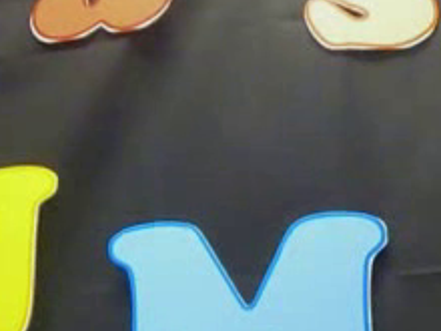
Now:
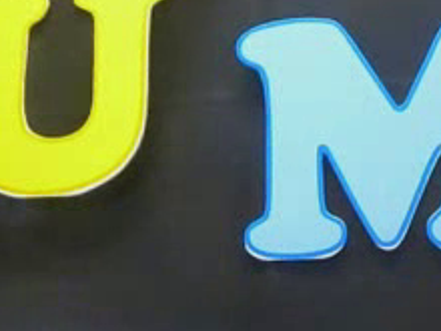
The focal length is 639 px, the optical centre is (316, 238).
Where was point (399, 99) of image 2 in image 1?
[248, 299]
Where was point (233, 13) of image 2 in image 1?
[110, 211]
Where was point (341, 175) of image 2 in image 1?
out of view
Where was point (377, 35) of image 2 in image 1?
[231, 239]
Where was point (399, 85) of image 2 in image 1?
[249, 286]
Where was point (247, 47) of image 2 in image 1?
[118, 247]
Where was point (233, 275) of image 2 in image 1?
out of view
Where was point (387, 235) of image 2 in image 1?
out of view
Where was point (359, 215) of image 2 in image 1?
out of view
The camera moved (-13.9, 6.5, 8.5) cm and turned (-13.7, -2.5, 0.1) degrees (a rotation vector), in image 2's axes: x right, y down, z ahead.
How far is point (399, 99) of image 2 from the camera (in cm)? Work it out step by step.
Match in image 1: (248, 299)
Lens distortion: too large to triangulate
Depth by eye ≈ 68.3 cm
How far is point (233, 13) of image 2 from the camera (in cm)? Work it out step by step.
Match in image 1: (110, 211)
Lens distortion: too large to triangulate
Depth by eye ≈ 69.6 cm
